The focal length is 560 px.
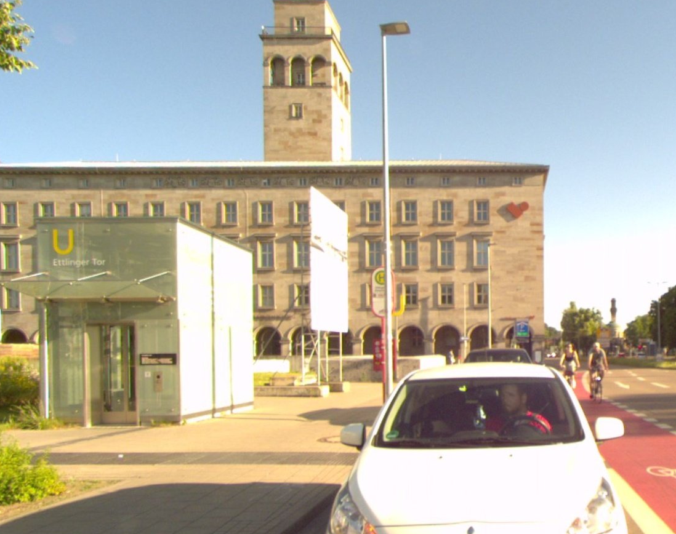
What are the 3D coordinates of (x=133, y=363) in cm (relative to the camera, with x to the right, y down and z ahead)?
(-381, 204, 1295)

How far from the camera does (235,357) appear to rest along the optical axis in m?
15.0

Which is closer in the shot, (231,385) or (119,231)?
(119,231)

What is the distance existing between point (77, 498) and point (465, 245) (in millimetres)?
51210

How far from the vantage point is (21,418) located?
1576cm

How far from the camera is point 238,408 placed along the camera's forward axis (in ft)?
49.3

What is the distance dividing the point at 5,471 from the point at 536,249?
5207 cm

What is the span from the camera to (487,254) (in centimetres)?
5974

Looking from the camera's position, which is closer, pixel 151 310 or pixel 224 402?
pixel 151 310

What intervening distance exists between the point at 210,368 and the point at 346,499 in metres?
11.2

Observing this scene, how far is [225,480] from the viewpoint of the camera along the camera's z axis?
7.60m

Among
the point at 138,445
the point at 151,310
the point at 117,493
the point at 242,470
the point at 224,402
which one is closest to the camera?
the point at 117,493

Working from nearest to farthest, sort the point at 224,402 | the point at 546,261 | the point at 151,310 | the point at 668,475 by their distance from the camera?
the point at 668,475, the point at 151,310, the point at 224,402, the point at 546,261

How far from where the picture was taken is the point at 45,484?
709cm

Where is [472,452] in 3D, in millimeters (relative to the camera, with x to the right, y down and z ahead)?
(958, 1335, 3883)

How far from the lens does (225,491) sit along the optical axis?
7.04m

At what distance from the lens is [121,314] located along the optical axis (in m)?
13.2

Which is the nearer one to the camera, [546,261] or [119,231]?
[119,231]

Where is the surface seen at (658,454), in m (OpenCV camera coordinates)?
(4.84, 2.80, 7.38)

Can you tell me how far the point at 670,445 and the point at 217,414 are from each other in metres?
10.1

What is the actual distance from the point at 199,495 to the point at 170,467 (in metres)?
1.97

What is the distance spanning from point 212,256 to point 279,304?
46359mm

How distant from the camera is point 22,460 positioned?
7.27m
